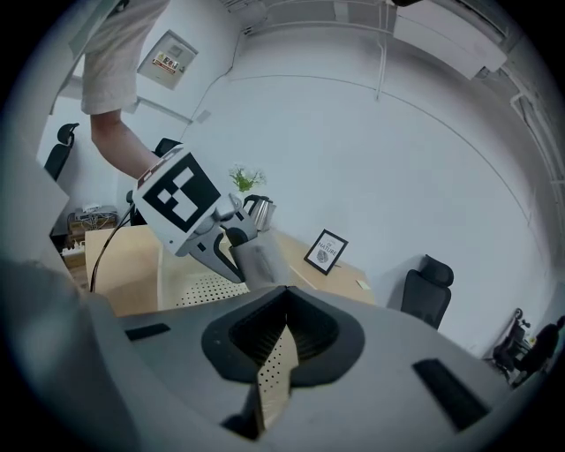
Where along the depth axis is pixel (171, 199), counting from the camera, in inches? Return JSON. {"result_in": 3.4}
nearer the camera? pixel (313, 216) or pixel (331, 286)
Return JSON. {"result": "pixel (331, 286)"}
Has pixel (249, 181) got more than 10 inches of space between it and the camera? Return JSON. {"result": true}
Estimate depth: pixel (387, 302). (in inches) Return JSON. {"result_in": 31.4}
